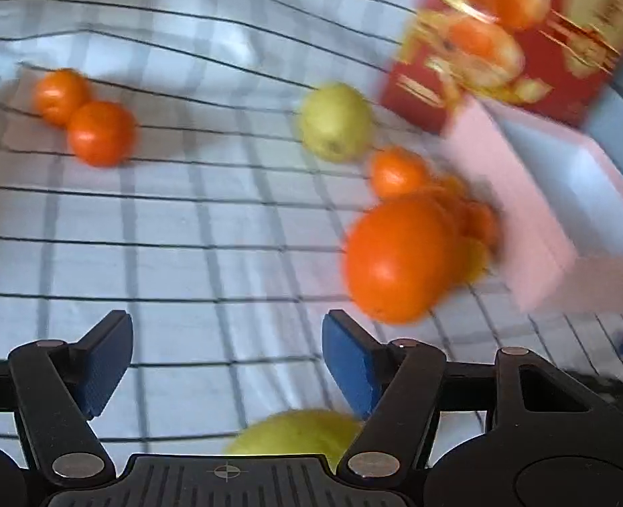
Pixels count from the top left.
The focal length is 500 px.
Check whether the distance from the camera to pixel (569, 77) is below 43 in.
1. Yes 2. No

1

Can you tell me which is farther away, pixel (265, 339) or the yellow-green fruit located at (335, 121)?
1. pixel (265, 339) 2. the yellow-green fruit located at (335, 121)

2

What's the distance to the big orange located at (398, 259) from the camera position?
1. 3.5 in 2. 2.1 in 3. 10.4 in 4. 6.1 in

3

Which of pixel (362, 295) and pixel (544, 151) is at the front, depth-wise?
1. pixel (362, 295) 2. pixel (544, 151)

1

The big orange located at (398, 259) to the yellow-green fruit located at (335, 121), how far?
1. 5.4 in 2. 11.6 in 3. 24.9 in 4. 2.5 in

1

